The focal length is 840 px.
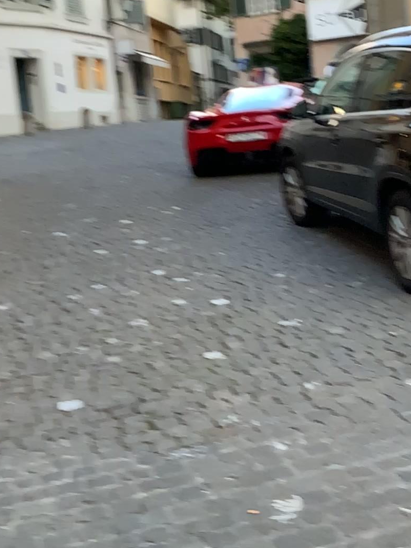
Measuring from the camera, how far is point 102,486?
119 inches

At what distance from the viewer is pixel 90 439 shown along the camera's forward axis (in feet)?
11.3

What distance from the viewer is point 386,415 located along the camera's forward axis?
136 inches

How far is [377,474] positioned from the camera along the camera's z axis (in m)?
2.96

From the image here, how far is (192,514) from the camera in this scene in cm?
278

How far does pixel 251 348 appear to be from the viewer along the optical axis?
4464mm

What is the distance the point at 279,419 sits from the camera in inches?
138

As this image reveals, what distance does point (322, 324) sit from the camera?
476cm
